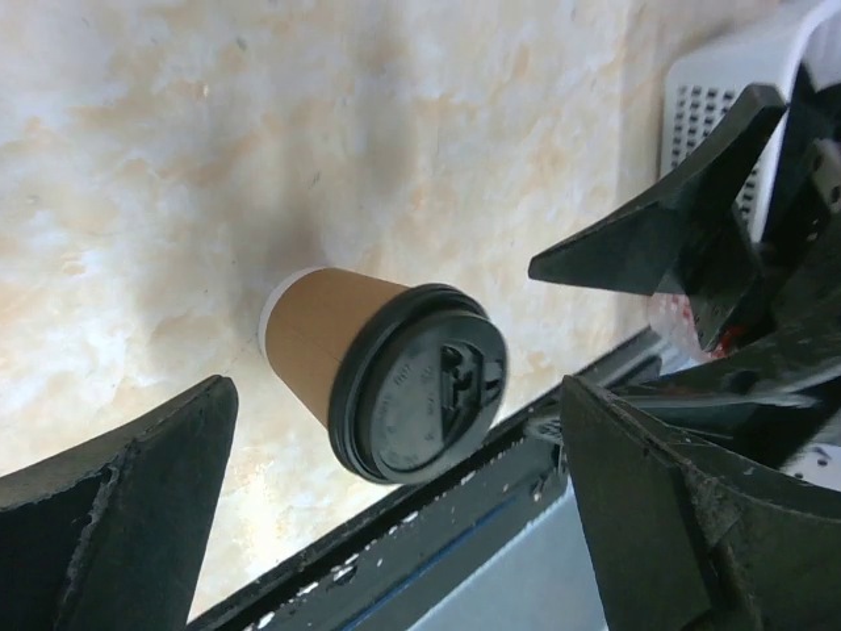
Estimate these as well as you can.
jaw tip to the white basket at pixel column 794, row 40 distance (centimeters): 40
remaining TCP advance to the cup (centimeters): 5
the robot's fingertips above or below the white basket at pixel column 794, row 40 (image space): below
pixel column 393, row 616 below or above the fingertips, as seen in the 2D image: below
